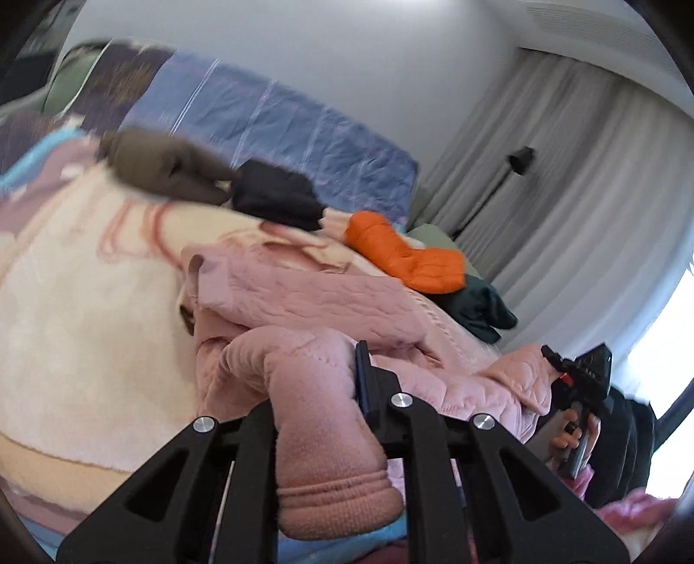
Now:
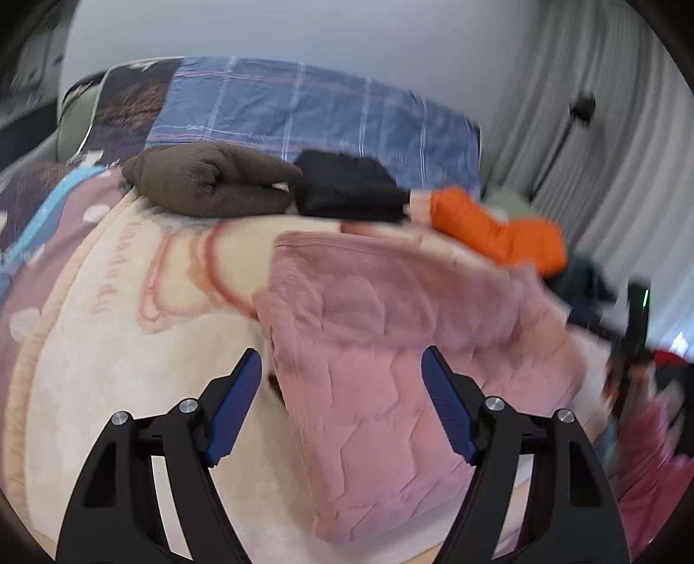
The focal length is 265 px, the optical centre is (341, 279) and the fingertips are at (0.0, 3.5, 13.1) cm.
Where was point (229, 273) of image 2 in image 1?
[169, 237]
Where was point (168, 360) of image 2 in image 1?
[114, 279]
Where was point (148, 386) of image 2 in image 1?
[97, 294]
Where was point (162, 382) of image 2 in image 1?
[108, 293]
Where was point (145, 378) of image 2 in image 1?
[96, 289]
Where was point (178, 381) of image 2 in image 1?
[119, 293]
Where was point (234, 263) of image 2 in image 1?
[174, 231]
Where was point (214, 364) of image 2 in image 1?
[146, 288]
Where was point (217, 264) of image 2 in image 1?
[162, 229]
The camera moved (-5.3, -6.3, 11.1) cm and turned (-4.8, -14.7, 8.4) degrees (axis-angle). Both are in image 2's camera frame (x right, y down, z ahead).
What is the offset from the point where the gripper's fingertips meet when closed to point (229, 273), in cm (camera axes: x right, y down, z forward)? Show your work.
In image 1: (169, 237)
Lens distortion: too large to triangulate
Depth by eye ≈ 32.0 cm
Right of the camera ≈ -14.5 cm
Down from the camera ≈ -0.7 cm
From the fingertips = (right, down, depth) − fingertips = (-14.5, -0.7, 32.0) − (0.0, 3.5, 13.1) = (-14.5, -4.2, 18.9) cm
Between the fingers? no
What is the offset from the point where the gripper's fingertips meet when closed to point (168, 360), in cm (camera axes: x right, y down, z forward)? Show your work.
In image 1: (114, 279)
Lens distortion: too large to triangulate
Depth by eye ≈ 20.9 cm
Right of the camera ≈ -16.9 cm
Down from the camera ≈ 7.9 cm
From the fingertips = (right, down, depth) − fingertips = (-16.9, 7.9, 20.9) − (0.0, 3.5, 13.1) = (-16.9, 4.4, 7.8) cm
Between the fingers? no
